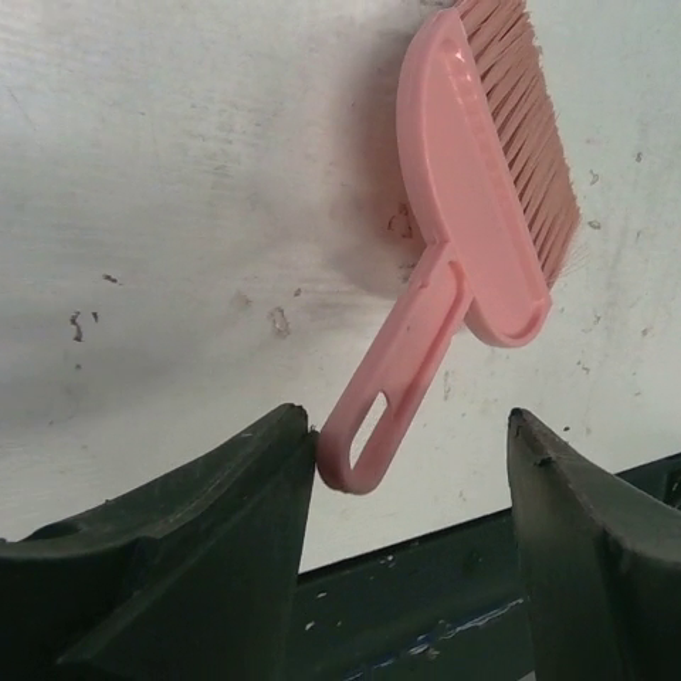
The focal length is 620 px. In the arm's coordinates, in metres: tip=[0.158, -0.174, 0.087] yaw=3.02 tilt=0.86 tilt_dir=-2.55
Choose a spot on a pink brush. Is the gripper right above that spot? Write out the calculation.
Pink brush: at (478, 141)
Going straight down, the gripper lands at: (387, 406)
Gap right in the image ≈ 0.065 m
Gap up in the image ≈ 0.061 m
Image right, in the arm's axes = (cos(yaw), sin(yaw)) = (cos(3.02), sin(3.02)) = (-0.993, 0.121)
Image up, in the arm's axes = (-sin(yaw), cos(yaw)) = (-0.121, -0.993)
Move = gap right × image right + gap up × image up = 0.065 × (-0.993, 0.121) + 0.061 × (-0.121, -0.993) = (-0.072, -0.053) m
New position = tip + move = (0.158, -0.174) + (-0.072, -0.053) = (0.086, -0.227) m
Distance to move = √((-0.072)² + (-0.053)²) = 0.089 m
Lined up (within 0.02 m)? 0.089 ≥ 0.02, so no
